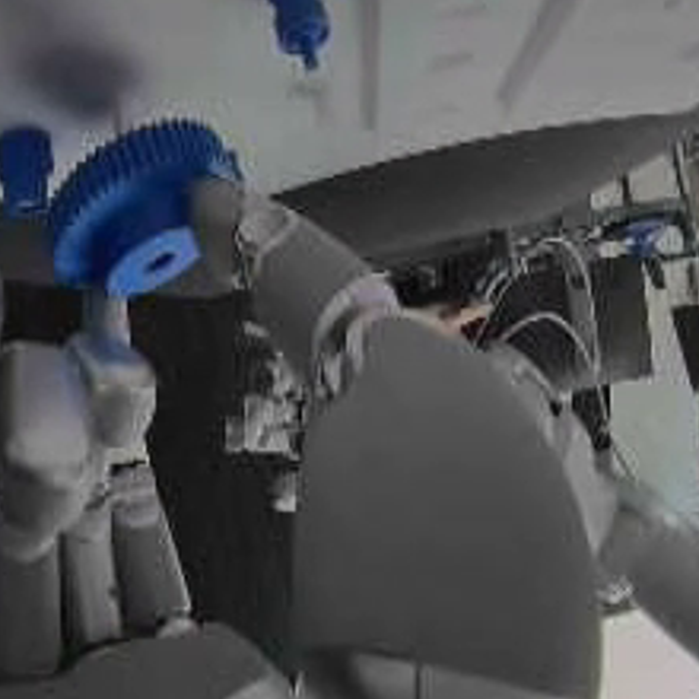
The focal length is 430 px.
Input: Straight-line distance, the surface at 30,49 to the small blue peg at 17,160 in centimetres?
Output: I'd say 3.8 cm.
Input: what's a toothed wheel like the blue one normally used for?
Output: it's used to pass turning motion to another part by meshing teeth.
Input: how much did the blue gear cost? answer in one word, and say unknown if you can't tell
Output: unknown
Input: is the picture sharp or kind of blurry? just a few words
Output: kind of blurry, low detail
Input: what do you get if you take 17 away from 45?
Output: 45 minus 17 is 28.
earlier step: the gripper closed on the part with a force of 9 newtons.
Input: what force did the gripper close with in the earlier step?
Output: it closed with a force of 9 newtons.
